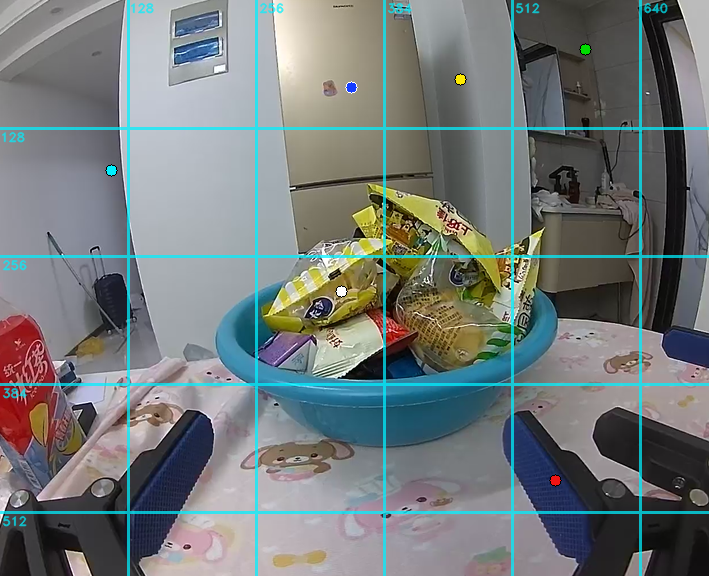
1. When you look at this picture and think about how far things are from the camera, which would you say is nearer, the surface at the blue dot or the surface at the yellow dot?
the surface at the blue dot
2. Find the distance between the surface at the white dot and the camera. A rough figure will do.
27cm
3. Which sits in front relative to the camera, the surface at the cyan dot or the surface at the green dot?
the surface at the green dot
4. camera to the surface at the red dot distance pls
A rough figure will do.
7cm
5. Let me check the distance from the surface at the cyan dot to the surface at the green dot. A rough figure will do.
426cm
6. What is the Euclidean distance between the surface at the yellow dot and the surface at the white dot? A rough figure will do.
148cm
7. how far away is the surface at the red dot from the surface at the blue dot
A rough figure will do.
128cm
